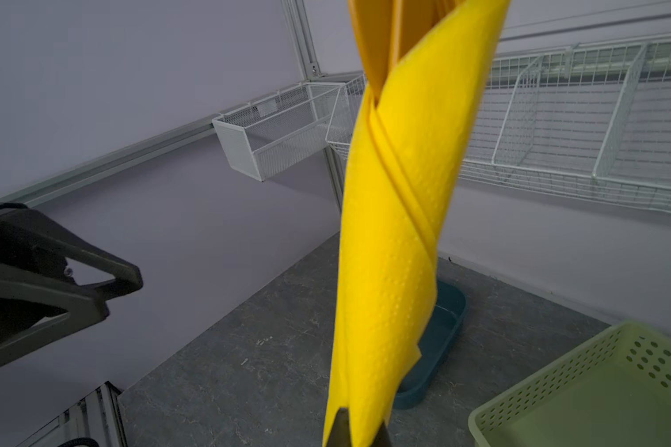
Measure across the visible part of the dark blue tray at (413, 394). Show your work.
True size ~ 22.1 cm
Edges: (411, 407), (454, 286)
Apparent size = sqrt((454 - 411)**2 + (407 - 286)**2) = 128 px
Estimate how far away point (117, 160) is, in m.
0.543
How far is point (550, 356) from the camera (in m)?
0.496
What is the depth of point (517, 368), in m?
0.494
